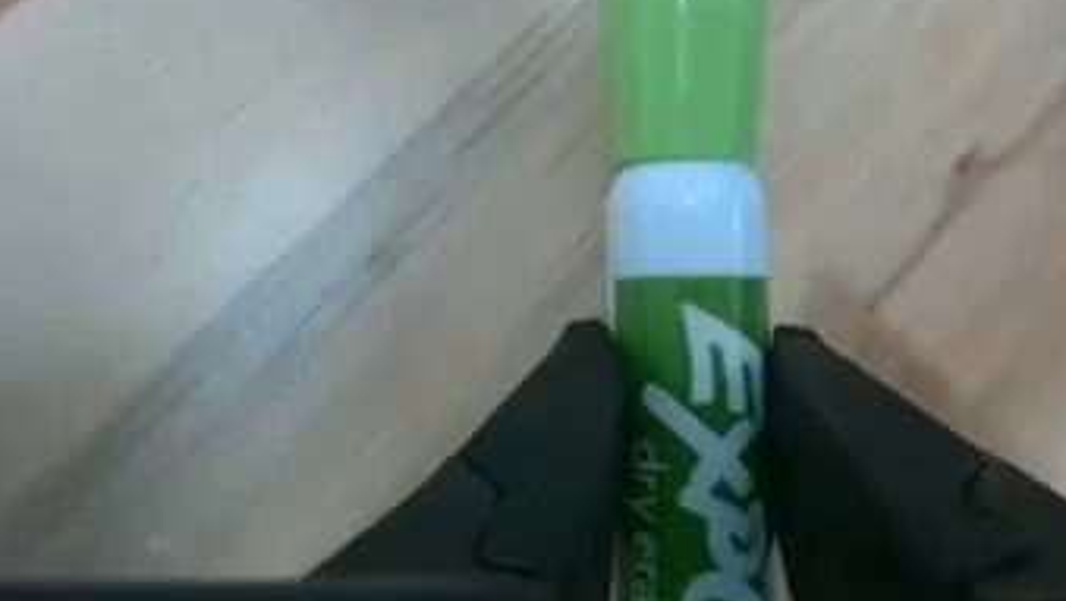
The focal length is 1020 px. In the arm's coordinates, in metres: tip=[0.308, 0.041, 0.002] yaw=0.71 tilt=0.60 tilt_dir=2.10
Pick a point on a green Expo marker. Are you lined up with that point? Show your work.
Green Expo marker: pixel (687, 256)
Going straight down, the gripper lands at: (698, 379)
Error right in the picture ≈ -0.004 m
Error up in the picture ≈ 0.011 m
Picture right, in the arm's axes = (cos(yaw), sin(yaw)) = (cos(0.71), sin(0.71)) = (0.758, 0.652)
Picture up, in the arm's axes = (-sin(yaw), cos(yaw)) = (-0.652, 0.758)
Move = error right × picture right + error up × picture up = -0.004 × (0.758, 0.652) + 0.011 × (-0.652, 0.758) = (-0.010, 0.006) m
Target = tip + move = (0.308, 0.041) + (-0.010, 0.006) = (0.298, 0.047) m
Length of the move = √((-0.010)² + 0.006²) = 0.012 m
Lined up (within 0.02 m)? 0.012 < 0.02, so yes
